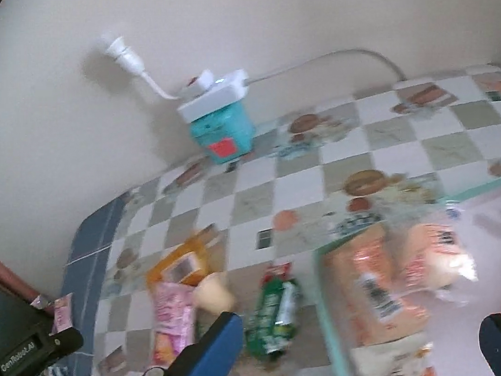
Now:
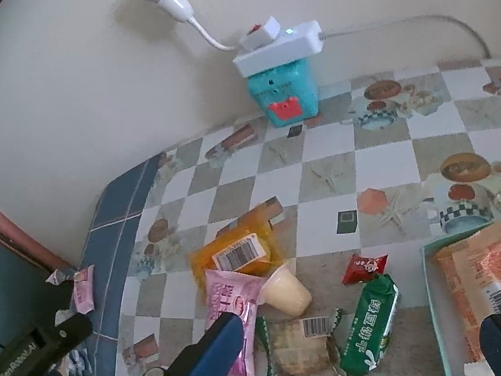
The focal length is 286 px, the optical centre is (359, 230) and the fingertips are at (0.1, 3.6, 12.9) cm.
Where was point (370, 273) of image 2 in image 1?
[276, 277]
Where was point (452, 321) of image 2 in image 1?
[344, 312]
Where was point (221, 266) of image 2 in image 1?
[167, 279]
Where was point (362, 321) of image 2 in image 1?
[261, 313]
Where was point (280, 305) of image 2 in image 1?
[209, 307]
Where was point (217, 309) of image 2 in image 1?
[163, 312]
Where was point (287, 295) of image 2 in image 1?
[212, 299]
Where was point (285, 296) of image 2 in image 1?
[211, 300]
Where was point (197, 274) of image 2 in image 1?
[151, 290]
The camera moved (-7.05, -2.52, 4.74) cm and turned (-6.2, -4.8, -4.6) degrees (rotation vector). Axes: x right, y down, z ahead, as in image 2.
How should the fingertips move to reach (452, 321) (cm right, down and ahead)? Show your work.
Match in image 1: (344, 312)
Lens distortion: too large to triangulate
Depth by eye ≈ 21.1 cm
Right of the camera ≈ 7.4 cm
Down from the camera ≈ 7.2 cm
Offset = (right, down, depth) − fingertips = (7.4, 7.2, 21.1) − (0.1, 3.6, 12.9) = (7.3, 3.6, 8.2) cm
Would closing now pinch that exact spot? no
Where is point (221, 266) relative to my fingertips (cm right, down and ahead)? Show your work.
Match in image 1: (167, 279)
Lens distortion: too large to triangulate
Depth by eye ≈ 25.4 cm
Right of the camera ≈ -13.4 cm
Down from the camera ≈ 3.4 cm
Offset = (right, down, depth) − fingertips = (-13.4, 3.4, 25.4) − (0.1, 3.6, 12.9) = (-13.5, -0.2, 12.5) cm
Would closing now pinch that exact spot? no
